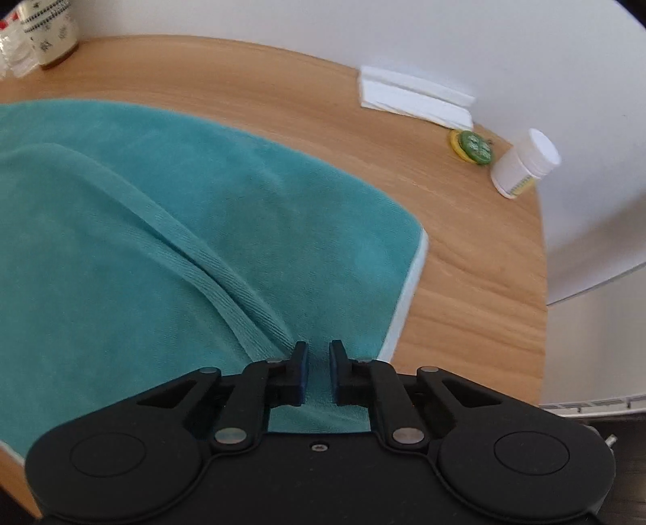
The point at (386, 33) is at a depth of 20 centimeters.
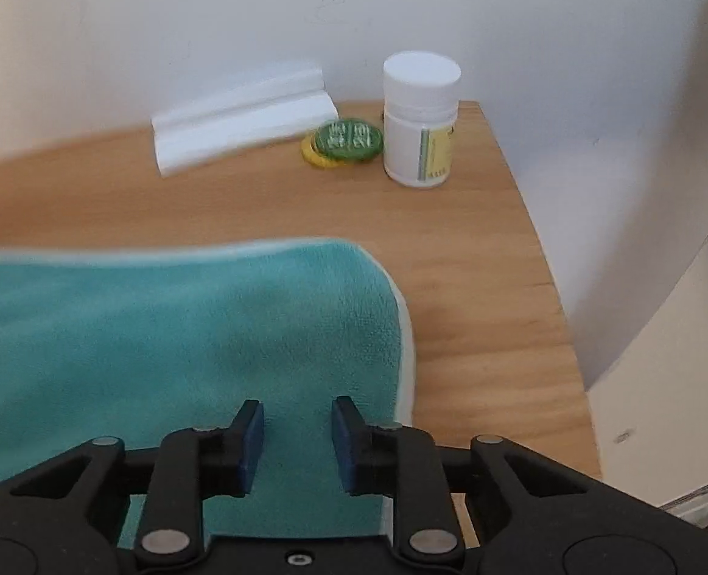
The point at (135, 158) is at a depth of 30 centimeters.
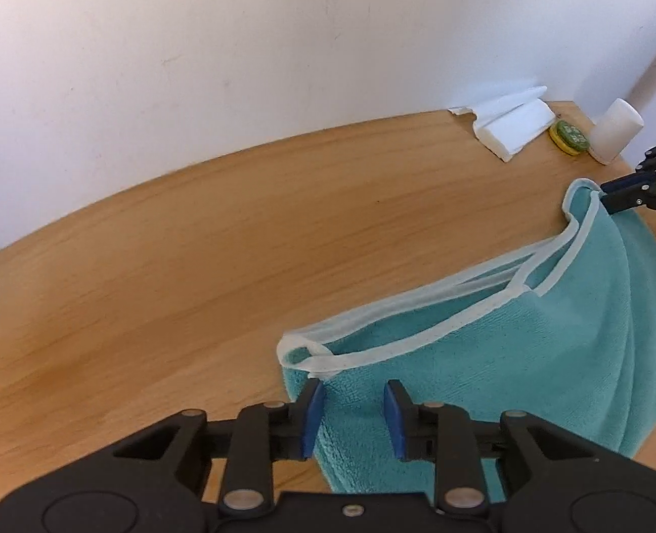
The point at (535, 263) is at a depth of 22 centimeters.
